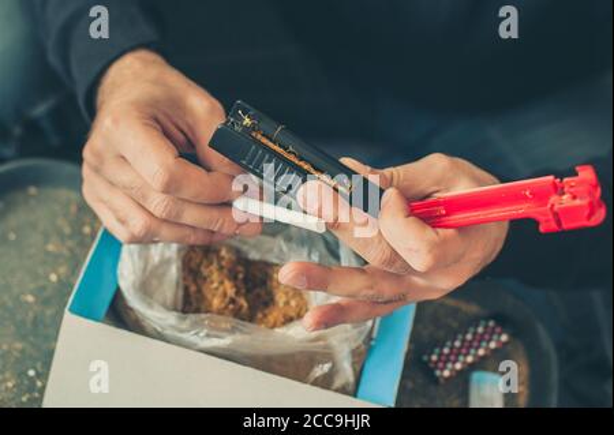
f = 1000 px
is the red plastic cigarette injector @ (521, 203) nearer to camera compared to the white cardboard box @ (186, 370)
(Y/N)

Y

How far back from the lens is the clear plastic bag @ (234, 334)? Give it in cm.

About 73.7 cm

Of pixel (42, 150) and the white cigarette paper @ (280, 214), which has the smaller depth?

The white cigarette paper @ (280, 214)

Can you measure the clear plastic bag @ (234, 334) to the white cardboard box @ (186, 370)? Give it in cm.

About 4.4 cm

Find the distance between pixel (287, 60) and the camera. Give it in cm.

About 96.3 cm

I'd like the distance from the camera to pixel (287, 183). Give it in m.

About 0.652 m

